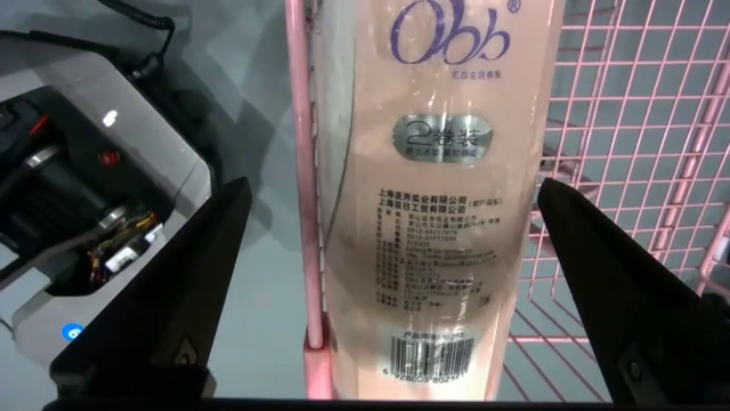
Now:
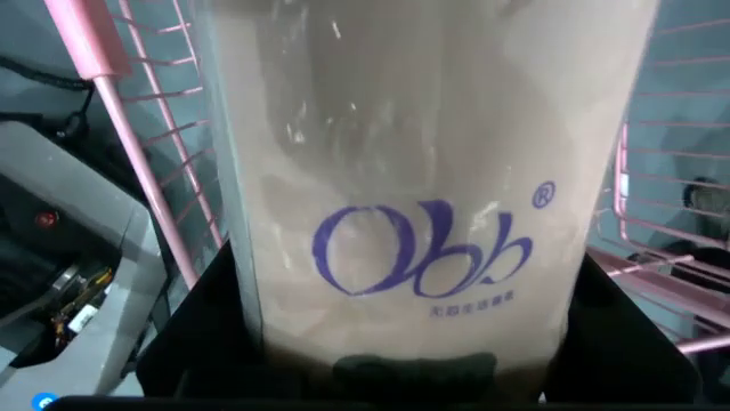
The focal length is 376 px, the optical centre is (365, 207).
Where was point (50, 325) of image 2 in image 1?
[86, 258]
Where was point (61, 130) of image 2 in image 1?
[137, 70]
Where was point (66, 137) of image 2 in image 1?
[141, 78]
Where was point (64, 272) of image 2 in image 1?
[112, 211]
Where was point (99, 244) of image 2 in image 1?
[154, 193]
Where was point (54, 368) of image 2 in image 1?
[87, 302]
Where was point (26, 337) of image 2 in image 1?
[61, 265]
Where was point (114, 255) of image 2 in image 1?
[166, 206]
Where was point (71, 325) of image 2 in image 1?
[108, 264]
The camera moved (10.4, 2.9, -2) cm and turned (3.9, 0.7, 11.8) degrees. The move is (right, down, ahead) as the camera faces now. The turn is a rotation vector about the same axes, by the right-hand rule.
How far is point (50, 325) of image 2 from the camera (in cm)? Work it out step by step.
Match in image 1: (86, 258)
Lens distortion: small
Without the rotation = (86, 258) rotated by (-3.9, -0.7, -11.8) degrees = (93, 343)
Disparity in x = 93 − 50 = 43 px
Pixels from centre = 93 − 365 = -272 px
Depth = (focal length × move right − pixels from centre × move ahead) / disparity = (376 × 10.4 − (-272) × (-2)) / 43 = (3910.4 − 544) / 43 = 3366.4 / 43 = 78.3 cm
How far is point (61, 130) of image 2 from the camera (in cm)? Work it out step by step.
Match in image 1: (137, 70)
Lens distortion: small
Without the rotation = (137, 70) rotated by (-3.9, -0.7, -11.8) degrees = (114, 146)
Disparity in x = 114 − 61 = 53 px
Pixels from centre = 114 − 365 = -251 px
Depth = (focal length × move right − pixels from centre × move ahead) / disparity = (376 × 10.4 − (-251) × (-2)) / 53 = (3910.4 − 502) / 53 = 3408.4 / 53 = 64.3 cm
